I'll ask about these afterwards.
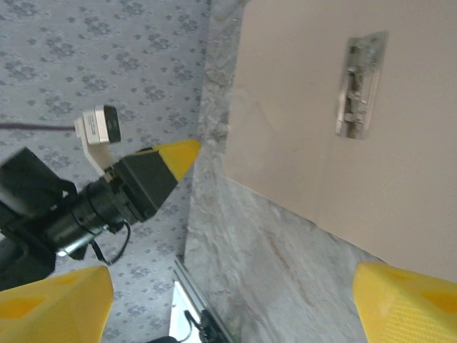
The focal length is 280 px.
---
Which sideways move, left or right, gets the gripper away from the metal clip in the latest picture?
left
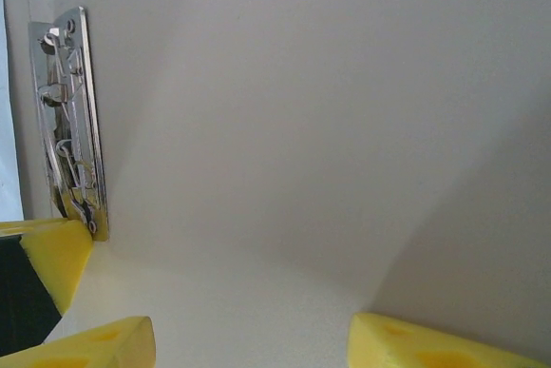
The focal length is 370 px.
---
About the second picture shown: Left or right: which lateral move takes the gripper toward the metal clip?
left
